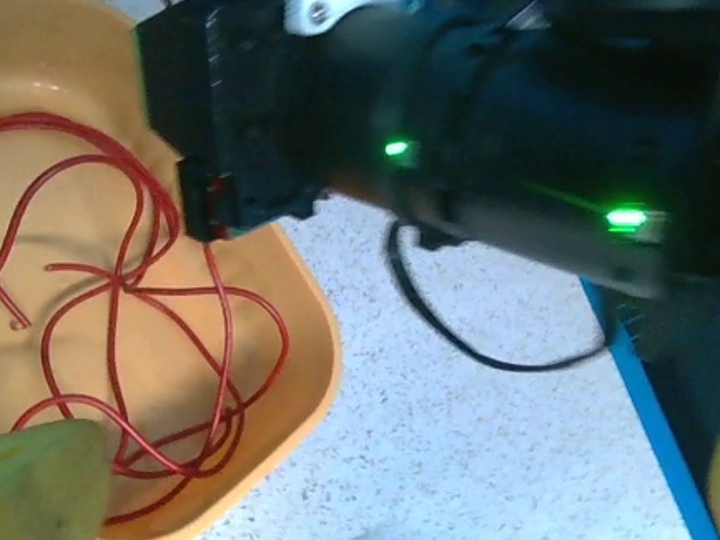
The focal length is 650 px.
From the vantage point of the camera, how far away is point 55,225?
33.2cm

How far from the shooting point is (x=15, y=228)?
31.6cm

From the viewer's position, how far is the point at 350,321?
43.7cm

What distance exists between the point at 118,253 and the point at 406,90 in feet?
0.783

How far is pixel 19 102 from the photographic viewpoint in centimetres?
34.1

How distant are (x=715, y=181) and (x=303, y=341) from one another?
25.5 cm

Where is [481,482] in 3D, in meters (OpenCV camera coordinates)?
(0.085, 0.147, 0.457)

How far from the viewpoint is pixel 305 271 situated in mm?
340

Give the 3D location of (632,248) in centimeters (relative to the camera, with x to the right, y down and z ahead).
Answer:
(5.5, -0.4, 12.7)

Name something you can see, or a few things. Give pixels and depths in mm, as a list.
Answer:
- tray (303, 384): 335 mm

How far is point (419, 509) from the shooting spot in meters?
0.413

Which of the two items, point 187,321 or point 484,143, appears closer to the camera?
point 484,143

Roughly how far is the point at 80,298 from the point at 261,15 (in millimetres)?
209

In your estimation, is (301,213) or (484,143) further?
(301,213)

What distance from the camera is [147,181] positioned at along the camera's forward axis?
0.363m

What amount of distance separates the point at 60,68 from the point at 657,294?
0.330 m

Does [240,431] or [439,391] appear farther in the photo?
[439,391]

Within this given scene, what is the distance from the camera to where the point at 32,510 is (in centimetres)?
8.1
